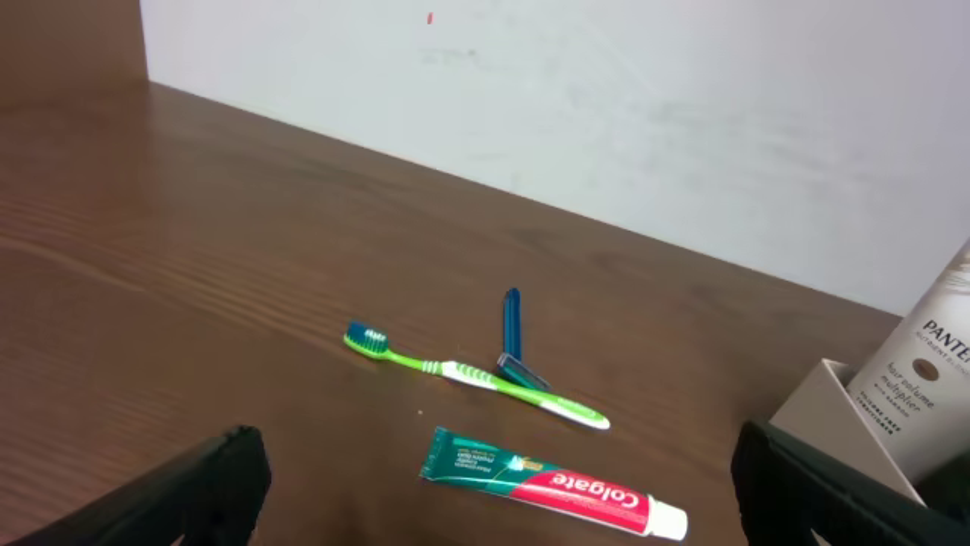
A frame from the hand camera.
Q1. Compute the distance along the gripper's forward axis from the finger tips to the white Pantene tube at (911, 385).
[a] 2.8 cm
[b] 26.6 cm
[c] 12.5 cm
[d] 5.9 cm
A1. [c] 12.5 cm

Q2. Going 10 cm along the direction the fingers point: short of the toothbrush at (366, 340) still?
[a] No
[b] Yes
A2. [b] Yes

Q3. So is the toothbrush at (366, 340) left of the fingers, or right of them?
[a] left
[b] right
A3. [a] left

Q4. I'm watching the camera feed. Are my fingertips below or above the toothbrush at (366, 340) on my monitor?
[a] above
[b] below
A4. [b] below

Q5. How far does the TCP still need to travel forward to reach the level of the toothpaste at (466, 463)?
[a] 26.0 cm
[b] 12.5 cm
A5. [b] 12.5 cm

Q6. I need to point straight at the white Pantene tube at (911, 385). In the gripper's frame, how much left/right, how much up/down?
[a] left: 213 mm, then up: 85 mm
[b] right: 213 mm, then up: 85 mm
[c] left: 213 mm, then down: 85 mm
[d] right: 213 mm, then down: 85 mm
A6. [d] right: 213 mm, then down: 85 mm

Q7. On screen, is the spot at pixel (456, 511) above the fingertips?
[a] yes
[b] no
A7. [b] no

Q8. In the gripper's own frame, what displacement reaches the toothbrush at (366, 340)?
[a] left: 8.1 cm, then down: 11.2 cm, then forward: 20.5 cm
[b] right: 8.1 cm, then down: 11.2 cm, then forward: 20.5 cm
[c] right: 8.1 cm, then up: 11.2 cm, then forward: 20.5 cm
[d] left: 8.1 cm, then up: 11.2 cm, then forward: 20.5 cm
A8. [a] left: 8.1 cm, then down: 11.2 cm, then forward: 20.5 cm

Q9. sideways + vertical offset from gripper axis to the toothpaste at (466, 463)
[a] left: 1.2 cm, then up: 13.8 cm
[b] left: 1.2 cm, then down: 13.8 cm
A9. [b] left: 1.2 cm, then down: 13.8 cm

